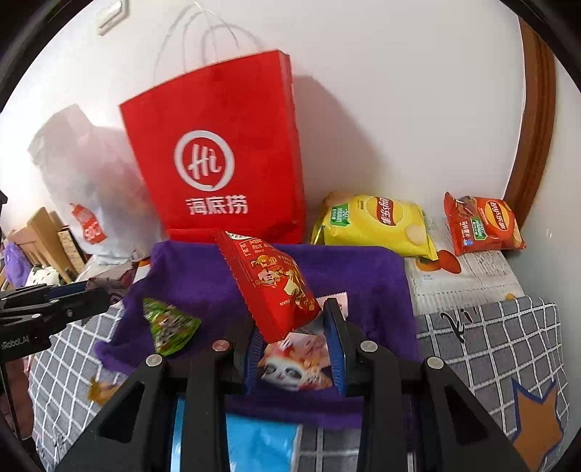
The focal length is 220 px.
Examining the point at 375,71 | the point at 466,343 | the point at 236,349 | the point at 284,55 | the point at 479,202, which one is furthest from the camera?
the point at 479,202

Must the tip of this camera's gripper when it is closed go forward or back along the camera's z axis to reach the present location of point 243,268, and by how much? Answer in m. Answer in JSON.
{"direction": "back", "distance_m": 0.040}

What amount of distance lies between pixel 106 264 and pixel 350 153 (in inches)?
20.85

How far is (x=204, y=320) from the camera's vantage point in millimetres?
249

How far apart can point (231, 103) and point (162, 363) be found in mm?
234

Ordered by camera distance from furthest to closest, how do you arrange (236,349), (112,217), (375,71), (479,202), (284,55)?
(479,202) → (112,217) → (375,71) → (284,55) → (236,349)

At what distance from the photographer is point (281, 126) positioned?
0.681ft

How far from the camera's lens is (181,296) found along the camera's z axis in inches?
10.95

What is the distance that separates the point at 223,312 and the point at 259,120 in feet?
0.738

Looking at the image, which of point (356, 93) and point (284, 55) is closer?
point (284, 55)

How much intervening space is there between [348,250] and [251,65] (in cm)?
24.4

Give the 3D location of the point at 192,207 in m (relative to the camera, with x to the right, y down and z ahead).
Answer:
(-0.147, -0.058, 0.294)

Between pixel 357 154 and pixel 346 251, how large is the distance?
0.552ft

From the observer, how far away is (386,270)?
25.5 cm

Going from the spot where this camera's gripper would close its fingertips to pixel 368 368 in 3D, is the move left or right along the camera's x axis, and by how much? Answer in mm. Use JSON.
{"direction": "right", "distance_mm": 24}

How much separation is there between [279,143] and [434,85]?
277 mm

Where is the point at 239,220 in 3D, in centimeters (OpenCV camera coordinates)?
(-7.6, -3.7, 29.7)

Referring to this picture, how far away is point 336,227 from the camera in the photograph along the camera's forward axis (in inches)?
11.99

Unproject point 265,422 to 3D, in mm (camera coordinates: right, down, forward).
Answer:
(-22, 126, 123)

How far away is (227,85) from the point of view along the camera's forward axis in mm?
178

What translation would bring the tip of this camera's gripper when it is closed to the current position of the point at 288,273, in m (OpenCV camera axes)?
(-0.004, -0.025, -0.032)

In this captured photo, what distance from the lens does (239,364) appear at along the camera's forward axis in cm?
7.0

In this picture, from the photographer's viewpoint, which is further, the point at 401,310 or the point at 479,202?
the point at 479,202

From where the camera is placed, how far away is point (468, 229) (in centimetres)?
29.1

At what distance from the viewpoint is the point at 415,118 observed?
27.6cm

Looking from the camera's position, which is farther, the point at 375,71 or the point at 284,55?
the point at 375,71

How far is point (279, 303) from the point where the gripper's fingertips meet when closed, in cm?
4.9
